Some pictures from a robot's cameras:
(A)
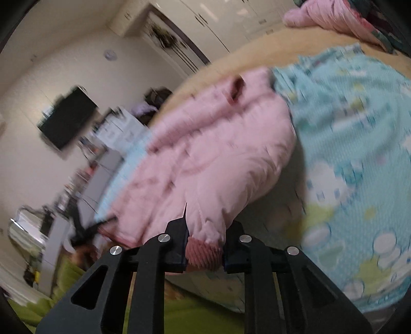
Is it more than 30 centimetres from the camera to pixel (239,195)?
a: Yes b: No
b
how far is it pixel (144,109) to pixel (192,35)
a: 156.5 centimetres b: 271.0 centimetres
a
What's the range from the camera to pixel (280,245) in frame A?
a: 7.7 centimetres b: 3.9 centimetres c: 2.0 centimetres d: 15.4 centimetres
d
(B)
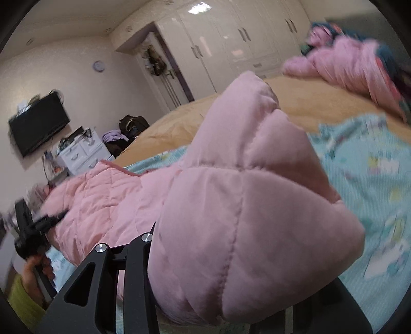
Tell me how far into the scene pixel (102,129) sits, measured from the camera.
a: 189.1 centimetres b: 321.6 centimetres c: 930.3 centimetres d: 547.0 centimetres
a
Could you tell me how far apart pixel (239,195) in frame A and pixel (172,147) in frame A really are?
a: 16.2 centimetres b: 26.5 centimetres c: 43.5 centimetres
c
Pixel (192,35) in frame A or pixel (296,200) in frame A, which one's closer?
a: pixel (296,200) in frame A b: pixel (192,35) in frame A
a
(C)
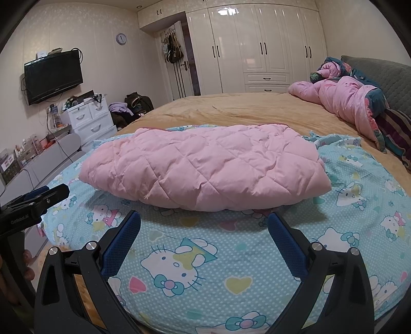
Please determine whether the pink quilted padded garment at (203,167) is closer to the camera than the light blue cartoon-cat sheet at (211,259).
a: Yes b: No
b
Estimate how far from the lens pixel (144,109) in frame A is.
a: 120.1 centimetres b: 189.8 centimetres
b
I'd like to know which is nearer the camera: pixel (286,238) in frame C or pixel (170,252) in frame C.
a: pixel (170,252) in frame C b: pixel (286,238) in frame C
b
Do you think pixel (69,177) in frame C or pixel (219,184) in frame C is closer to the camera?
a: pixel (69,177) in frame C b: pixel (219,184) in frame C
b
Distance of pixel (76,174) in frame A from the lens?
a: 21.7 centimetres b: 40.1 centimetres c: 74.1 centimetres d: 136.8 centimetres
d
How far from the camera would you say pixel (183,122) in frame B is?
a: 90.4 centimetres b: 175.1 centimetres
a
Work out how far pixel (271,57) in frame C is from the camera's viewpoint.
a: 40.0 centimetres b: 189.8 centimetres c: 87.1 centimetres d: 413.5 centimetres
b
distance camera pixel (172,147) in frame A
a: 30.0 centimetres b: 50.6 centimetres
b
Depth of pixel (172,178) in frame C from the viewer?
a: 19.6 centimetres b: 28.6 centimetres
b
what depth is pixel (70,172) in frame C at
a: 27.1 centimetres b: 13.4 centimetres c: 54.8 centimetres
c
